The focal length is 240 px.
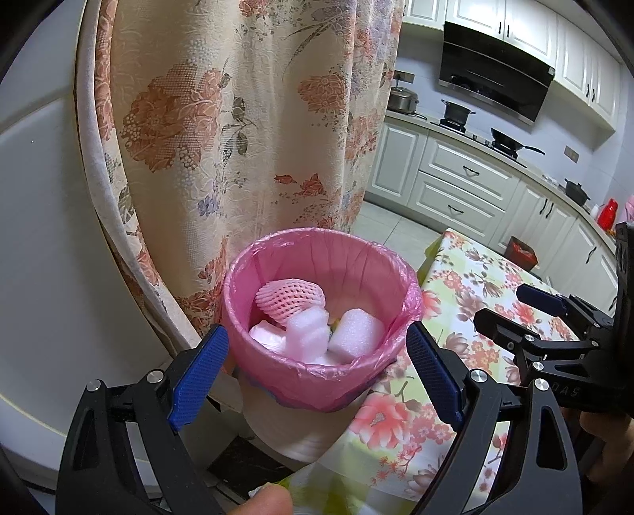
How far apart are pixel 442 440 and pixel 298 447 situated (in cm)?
21.1

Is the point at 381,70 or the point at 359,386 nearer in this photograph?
the point at 359,386

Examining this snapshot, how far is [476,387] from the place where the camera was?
2.54 inches

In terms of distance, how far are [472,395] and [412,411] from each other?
0.236 m

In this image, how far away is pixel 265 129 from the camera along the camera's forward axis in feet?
0.908

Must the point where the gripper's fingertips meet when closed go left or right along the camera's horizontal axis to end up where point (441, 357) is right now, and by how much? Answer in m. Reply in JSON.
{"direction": "right", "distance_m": 0.050}

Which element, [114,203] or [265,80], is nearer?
[114,203]

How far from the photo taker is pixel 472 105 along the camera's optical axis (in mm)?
1443

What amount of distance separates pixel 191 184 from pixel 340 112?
0.833 ft

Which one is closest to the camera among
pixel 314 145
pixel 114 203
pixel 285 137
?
pixel 114 203

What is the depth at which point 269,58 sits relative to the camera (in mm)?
211

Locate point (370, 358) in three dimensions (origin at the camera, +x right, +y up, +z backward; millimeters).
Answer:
(50, -93, -218)

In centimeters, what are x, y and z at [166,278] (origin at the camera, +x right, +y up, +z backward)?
(-15.2, -1.7, -21.0)

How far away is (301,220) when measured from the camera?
1.409 feet

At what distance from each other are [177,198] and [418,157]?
1.739 metres

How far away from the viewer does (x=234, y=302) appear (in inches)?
11.16

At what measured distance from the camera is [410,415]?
0.794 feet

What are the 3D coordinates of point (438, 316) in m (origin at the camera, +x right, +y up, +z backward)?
(0.200, -0.091, -0.366)

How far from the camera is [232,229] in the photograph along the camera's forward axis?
1.026 ft

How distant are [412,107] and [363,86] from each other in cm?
157.0

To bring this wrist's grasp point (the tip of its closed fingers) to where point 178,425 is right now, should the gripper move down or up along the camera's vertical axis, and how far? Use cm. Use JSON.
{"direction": "down", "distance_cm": 1.9}

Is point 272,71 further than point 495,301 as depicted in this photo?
No

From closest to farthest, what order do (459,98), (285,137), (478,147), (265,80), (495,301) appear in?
1. (265,80)
2. (285,137)
3. (495,301)
4. (478,147)
5. (459,98)

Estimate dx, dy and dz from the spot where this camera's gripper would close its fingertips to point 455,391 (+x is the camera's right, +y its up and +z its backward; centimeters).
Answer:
(4.9, -1.1, 6.3)

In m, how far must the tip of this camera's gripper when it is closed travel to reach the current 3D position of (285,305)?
0.228

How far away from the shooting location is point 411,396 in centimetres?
26.2

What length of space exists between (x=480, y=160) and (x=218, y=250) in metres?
1.735
